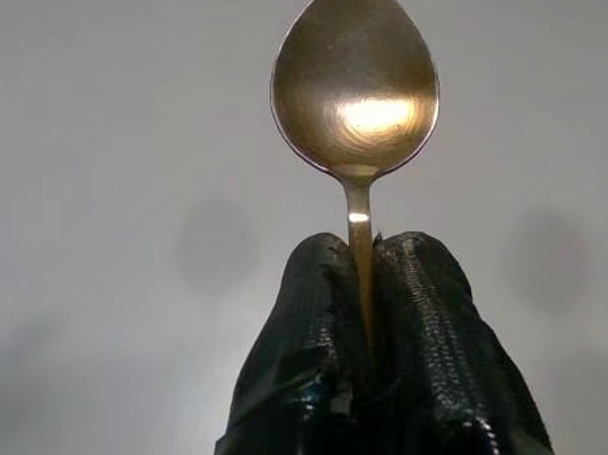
Which is nearest the camera out of the metal spoon at (357, 82) and pixel (221, 296)?
Answer:
the metal spoon at (357, 82)
How far into the scene is pixel (598, 318), counting from the camera?
Answer:
approximately 209 mm
Camera-to-pixel (345, 26) range?
Answer:
approximately 122 mm
How far is the metal spoon at (357, 82) to pixel (217, 213)?
Answer:
approximately 167 mm
From the camera, how far is pixel (41, 301)?
Answer:
approximately 237 mm
